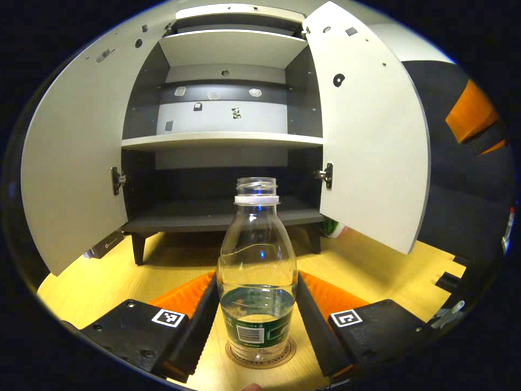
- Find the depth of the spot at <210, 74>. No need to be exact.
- 51 centimetres
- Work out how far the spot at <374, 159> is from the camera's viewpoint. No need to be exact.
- 24 centimetres
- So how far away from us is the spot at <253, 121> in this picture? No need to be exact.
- 60 centimetres
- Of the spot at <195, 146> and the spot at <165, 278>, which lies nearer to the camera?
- the spot at <165, 278>
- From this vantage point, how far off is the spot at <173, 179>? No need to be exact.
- 54 centimetres
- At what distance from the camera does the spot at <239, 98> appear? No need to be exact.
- 56 centimetres
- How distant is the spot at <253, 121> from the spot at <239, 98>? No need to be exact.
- 12 centimetres
